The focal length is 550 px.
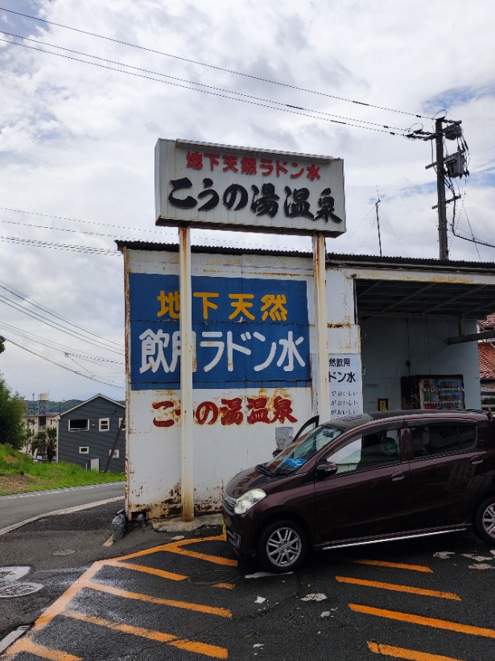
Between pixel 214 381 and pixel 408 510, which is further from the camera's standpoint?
pixel 214 381

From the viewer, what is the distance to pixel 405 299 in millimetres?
14218

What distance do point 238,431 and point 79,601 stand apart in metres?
4.35

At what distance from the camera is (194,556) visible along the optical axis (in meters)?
7.31

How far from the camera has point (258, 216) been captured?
388 inches

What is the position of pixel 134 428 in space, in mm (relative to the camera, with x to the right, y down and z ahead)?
(-1870, 1634, 9252)

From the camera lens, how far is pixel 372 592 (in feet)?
18.4

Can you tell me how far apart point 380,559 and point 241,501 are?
1907mm

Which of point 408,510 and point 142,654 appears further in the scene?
point 408,510

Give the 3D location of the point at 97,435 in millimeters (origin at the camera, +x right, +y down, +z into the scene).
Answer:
(-12827, 9053, 47842)

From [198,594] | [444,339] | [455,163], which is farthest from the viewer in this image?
[455,163]

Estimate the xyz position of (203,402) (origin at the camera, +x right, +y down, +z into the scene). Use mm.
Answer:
(-767, 1263, 9661)

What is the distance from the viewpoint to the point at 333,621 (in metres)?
4.94

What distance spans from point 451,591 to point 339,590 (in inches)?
44.8

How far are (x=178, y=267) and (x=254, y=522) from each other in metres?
5.16

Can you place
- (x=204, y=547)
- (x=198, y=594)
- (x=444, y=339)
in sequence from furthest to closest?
(x=444, y=339) → (x=204, y=547) → (x=198, y=594)

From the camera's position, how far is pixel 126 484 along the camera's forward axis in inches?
365

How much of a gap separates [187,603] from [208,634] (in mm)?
861

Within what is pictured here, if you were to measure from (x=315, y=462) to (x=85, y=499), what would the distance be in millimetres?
10431

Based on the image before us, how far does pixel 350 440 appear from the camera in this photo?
22.2ft

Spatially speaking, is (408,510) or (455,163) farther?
(455,163)

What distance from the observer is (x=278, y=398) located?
1006 centimetres

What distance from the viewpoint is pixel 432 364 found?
54.7 ft
